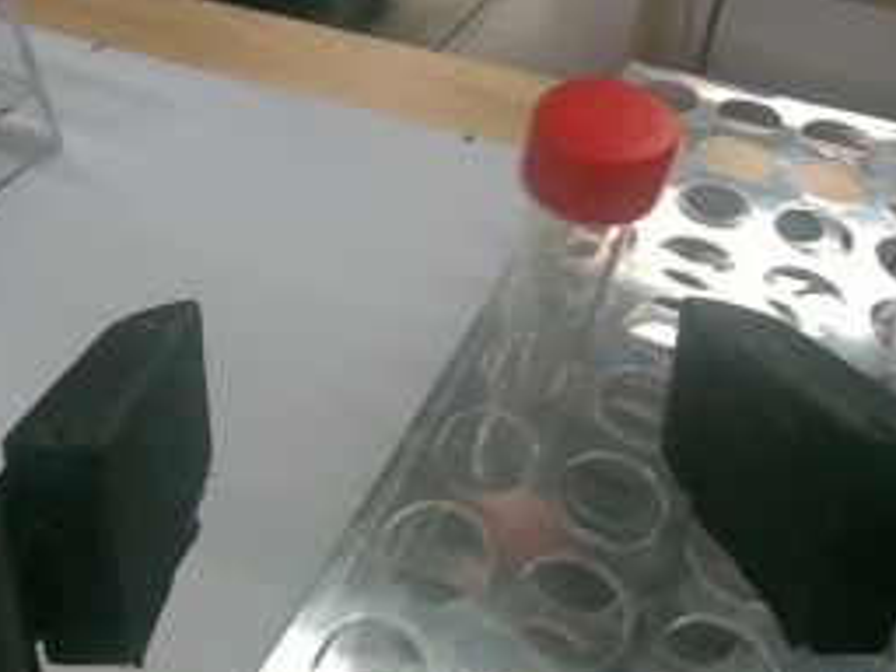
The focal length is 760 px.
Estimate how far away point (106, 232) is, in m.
0.292
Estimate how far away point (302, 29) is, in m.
0.442
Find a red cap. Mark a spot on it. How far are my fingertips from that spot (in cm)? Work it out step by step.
Where the fingertips would meet: at (444, 404), depth ≈ 11.2 cm
Red cap: at (603, 131), depth ≈ 10.5 cm
Ahead = object depth - fingertip depth = 10.5 - 11.2 = -0.7 cm
Right of the fingertips ≈ 2.1 cm
Down from the fingertips ≈ -3.8 cm
Straight-line distance = √(ahead² + right² + down²) = √((-0.7)² + 2.1² + (-3.8)²) = 4.4 cm
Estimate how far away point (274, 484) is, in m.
0.222
